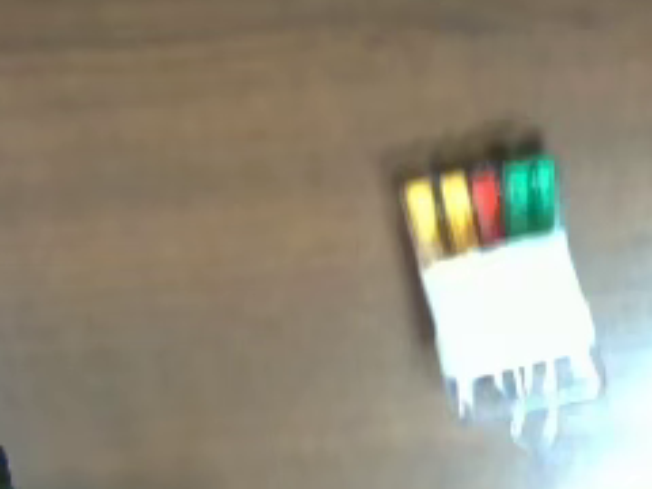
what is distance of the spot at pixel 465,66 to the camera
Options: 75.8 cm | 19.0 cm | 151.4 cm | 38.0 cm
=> 38.0 cm
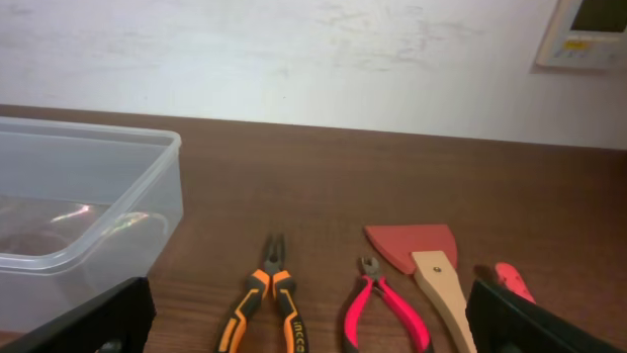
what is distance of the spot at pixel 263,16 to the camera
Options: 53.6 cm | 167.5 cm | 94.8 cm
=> 53.6 cm
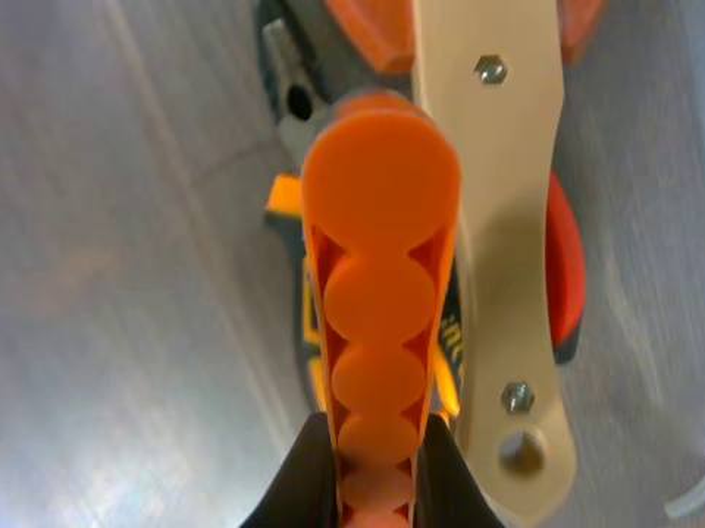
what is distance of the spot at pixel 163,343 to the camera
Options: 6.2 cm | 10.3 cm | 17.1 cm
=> 17.1 cm
